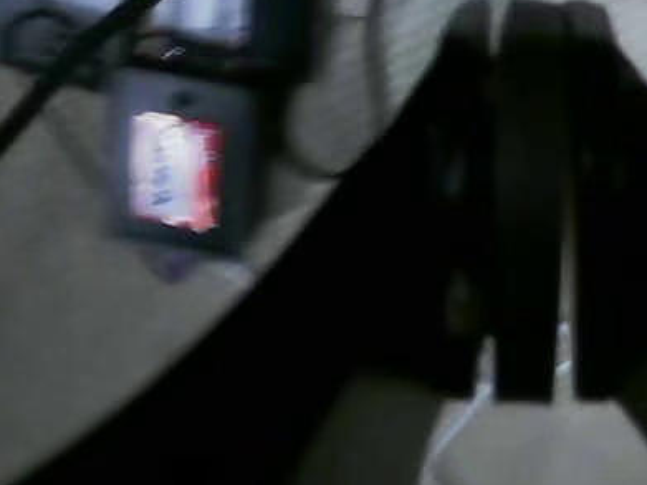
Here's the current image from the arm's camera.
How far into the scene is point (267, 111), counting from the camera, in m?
Roughly 0.64 m.
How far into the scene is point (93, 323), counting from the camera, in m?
Roughly 0.86 m.
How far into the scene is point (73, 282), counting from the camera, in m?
Roughly 0.84 m.
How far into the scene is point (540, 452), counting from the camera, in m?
Roughly 0.82 m.
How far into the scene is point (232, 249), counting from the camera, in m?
Roughly 0.67 m.
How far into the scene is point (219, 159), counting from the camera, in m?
Roughly 0.64 m.
